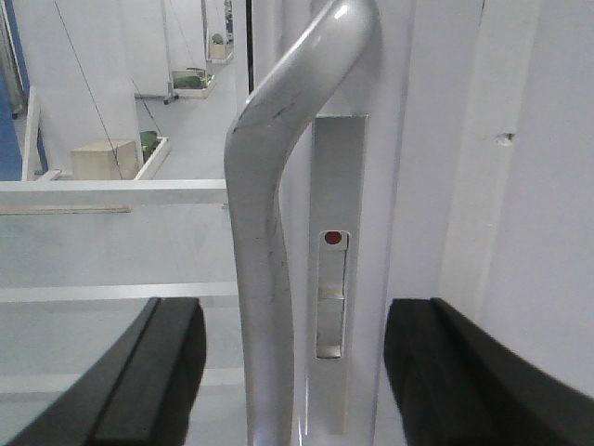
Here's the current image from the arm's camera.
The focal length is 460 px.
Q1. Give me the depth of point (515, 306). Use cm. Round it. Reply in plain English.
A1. About 29 cm.

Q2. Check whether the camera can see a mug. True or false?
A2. False.

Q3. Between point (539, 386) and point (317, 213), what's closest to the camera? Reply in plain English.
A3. Going with point (539, 386).

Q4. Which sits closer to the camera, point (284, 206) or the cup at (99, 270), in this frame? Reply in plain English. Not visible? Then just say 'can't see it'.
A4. can't see it

